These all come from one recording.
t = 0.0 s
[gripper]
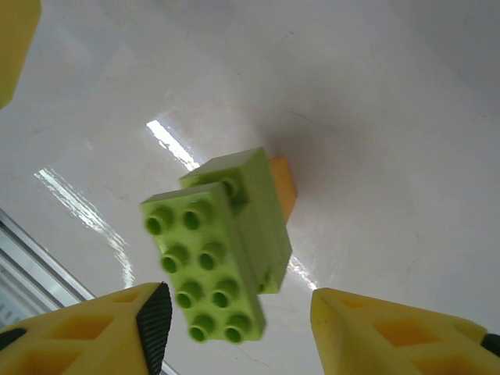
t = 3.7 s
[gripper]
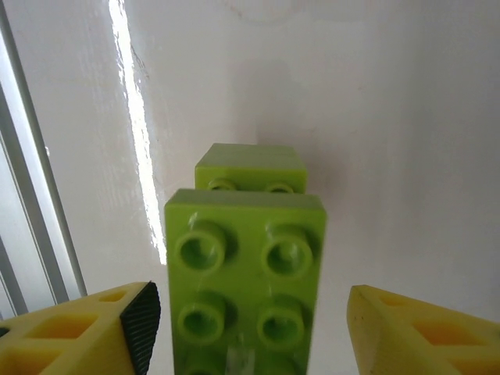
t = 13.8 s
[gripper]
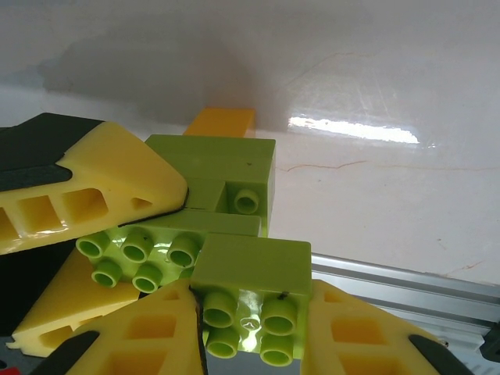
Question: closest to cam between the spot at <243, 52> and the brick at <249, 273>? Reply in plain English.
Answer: The brick at <249, 273> is closest.

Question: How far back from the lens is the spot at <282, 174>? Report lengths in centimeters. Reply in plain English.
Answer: The spot at <282, 174> sits about 20.2cm away.

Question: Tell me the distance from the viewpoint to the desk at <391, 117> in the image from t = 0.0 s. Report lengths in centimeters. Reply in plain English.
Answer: It's 17.9cm away.

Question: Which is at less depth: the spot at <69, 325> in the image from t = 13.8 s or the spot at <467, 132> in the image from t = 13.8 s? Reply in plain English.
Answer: the spot at <69, 325> in the image from t = 13.8 s

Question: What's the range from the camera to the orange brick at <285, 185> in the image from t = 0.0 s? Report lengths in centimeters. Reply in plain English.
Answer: Estimated at 19.1cm.

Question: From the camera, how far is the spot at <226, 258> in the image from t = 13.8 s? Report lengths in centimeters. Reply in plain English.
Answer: Maybe 8.5cm.

